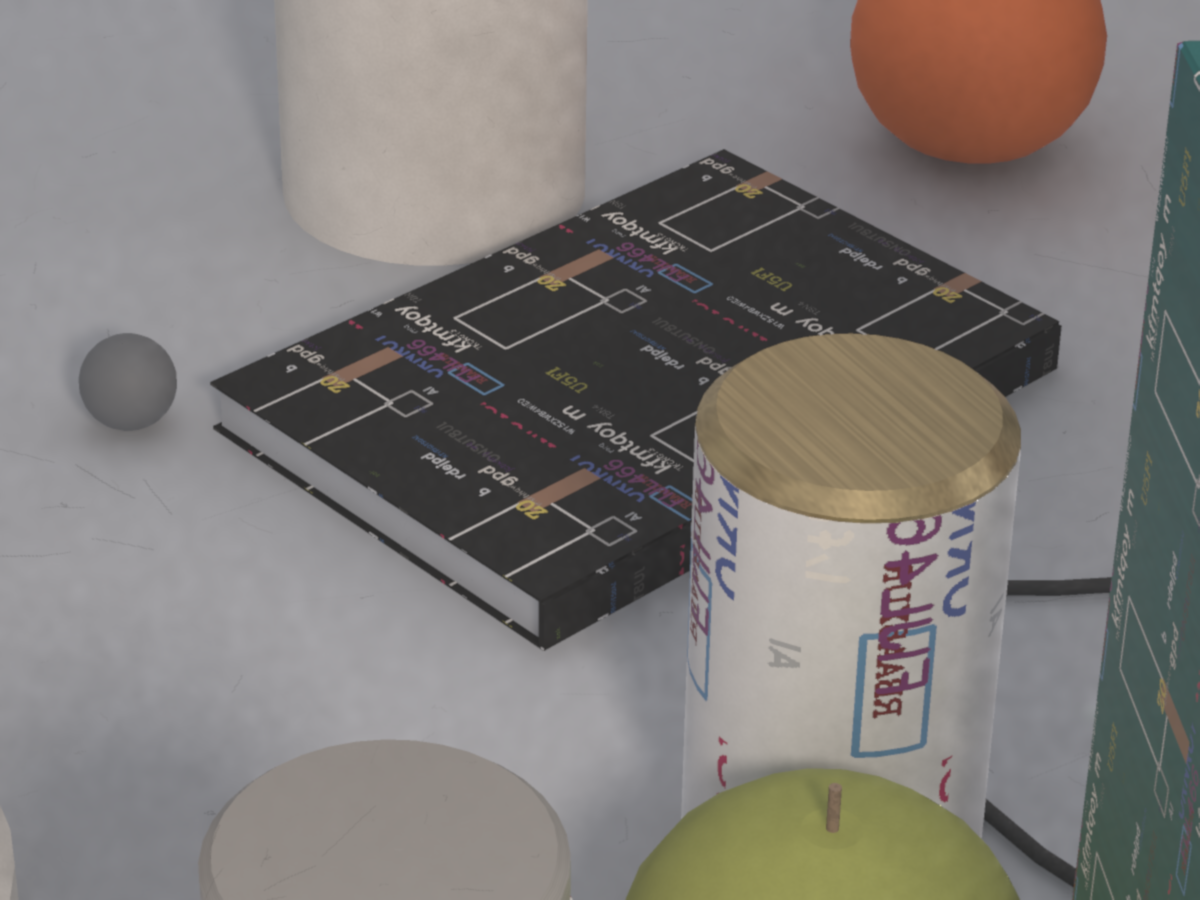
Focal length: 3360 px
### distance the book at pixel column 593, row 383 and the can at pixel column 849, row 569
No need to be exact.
Around 23 centimeters.

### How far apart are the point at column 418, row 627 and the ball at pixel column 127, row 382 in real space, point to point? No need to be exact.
Around 11 centimeters.

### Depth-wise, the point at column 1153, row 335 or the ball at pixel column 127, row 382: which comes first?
The point at column 1153, row 335.

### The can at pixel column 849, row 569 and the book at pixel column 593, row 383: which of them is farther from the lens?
The book.

